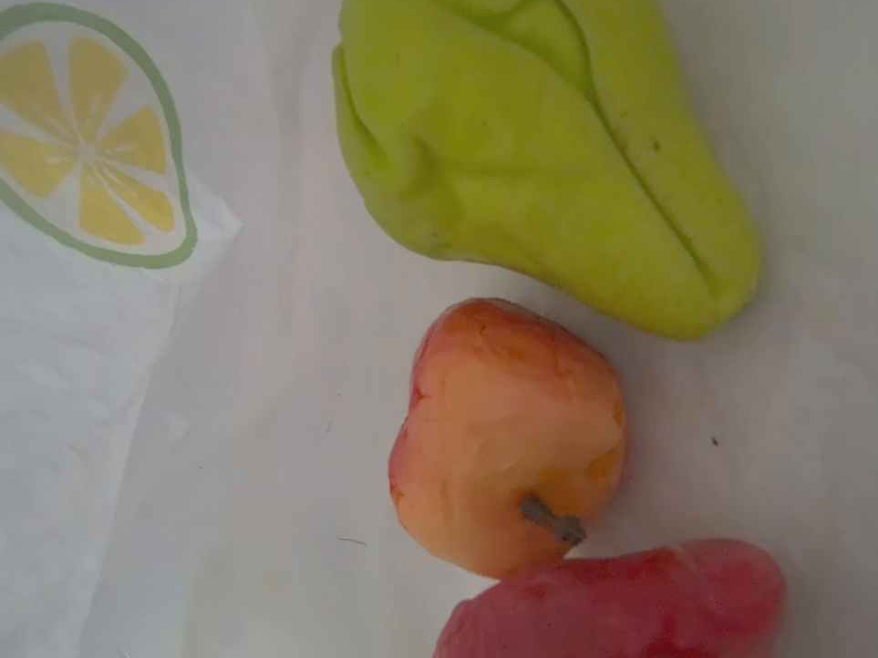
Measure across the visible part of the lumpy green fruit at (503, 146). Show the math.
Real size ≈ 5.5 cm
Opposite edges: (367, 206), (679, 70)
Size in the image = √((679 − 367)² + (206 − 70)²) = 340 px
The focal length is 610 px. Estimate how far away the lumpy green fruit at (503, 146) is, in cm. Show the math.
Distance = focal length × real size ÷ size in the image = 610 × 5.5 ÷ 340 = 9.9 cm
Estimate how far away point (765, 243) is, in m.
0.106
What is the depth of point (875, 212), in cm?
9.4
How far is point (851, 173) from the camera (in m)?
0.096
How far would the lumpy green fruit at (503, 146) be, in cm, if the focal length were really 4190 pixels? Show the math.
Distance = focal length × real size ÷ size in the image = 4190 × 5.5 ÷ 340 = 67.8 cm
